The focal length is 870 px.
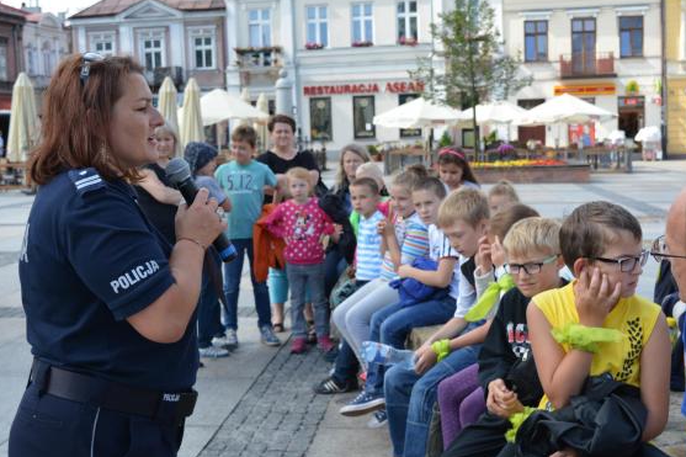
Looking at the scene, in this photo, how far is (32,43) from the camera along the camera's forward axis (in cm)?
5679

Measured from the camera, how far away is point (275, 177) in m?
7.24

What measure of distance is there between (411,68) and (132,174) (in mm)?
40378

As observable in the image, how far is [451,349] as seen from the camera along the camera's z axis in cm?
408

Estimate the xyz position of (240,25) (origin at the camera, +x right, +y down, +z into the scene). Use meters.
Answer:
(-5.06, -10.07, 43.09)

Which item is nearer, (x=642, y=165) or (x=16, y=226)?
(x=16, y=226)

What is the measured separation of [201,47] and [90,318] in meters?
46.6

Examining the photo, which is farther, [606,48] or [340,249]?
[606,48]

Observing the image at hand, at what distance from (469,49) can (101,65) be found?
26649 mm

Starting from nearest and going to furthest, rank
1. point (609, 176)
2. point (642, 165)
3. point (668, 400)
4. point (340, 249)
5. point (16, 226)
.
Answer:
point (668, 400) < point (340, 249) < point (16, 226) < point (609, 176) < point (642, 165)

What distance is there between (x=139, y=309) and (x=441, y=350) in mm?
2333

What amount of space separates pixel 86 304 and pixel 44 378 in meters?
0.22

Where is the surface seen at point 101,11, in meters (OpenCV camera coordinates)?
(-13.22, -11.87, 47.61)

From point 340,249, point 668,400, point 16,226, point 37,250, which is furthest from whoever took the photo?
point 16,226

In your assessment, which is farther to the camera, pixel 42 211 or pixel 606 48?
pixel 606 48

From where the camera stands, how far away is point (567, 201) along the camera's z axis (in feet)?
58.0

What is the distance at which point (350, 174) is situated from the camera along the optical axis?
735 centimetres

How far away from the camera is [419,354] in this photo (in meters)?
4.15

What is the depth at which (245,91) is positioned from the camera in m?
26.6

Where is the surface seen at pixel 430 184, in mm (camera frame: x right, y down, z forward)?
(535, -271, 5319)

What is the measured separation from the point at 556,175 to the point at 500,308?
2166cm

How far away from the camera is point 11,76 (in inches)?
2077

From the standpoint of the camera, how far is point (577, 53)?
3973 centimetres
